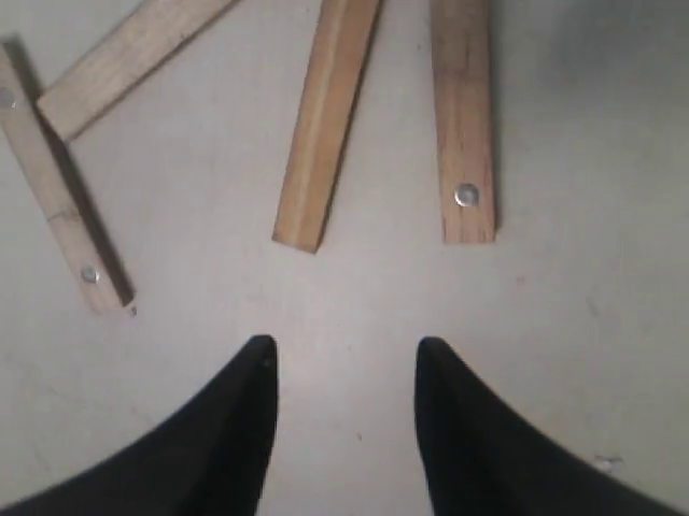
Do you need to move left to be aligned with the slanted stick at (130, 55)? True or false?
True.
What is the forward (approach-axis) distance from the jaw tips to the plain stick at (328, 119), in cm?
8.8 cm forward.
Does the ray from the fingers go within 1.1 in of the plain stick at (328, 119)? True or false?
False.
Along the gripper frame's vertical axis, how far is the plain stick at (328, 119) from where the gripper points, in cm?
It's 4.4 cm up.
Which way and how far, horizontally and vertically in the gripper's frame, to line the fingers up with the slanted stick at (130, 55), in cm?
It's 7.8 cm left and 6.5 cm up.
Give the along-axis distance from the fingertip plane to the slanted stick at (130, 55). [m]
It's 0.102 m.
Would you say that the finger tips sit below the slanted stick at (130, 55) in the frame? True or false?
True.
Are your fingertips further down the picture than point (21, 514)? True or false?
False.
